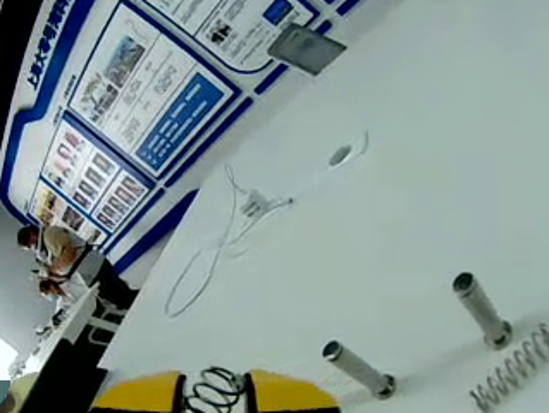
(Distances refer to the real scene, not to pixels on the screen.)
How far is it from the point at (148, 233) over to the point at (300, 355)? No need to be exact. 12ft
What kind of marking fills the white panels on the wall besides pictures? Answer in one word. Text
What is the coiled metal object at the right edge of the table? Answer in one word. Spring
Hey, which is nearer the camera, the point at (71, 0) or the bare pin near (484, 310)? The bare pin near (484, 310)
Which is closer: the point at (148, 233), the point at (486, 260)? The point at (486, 260)
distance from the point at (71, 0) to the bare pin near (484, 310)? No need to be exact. 10ft
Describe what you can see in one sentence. A white table holds two metal pins, springs and a white cable, with yellow gripper fingers at the bottom edge and people and blue-and-white wall posters in the background.
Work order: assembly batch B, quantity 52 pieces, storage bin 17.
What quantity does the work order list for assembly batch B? The work order lists 52 pieces for assembly batch B.
